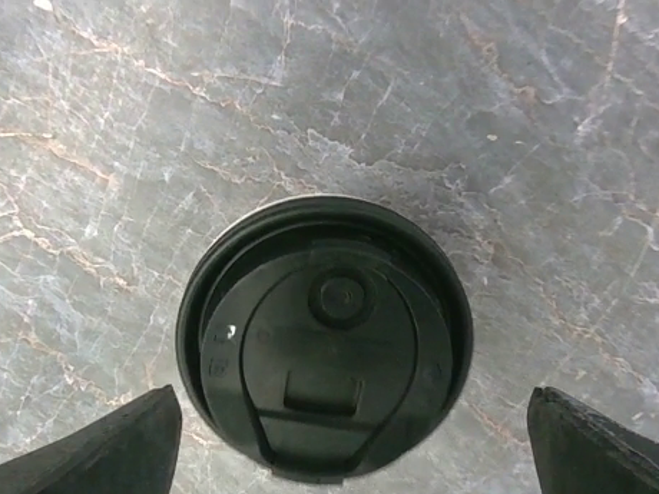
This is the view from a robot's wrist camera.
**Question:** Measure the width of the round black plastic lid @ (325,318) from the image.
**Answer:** About 8.1 centimetres.

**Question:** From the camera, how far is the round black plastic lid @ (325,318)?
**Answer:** About 17.0 centimetres.

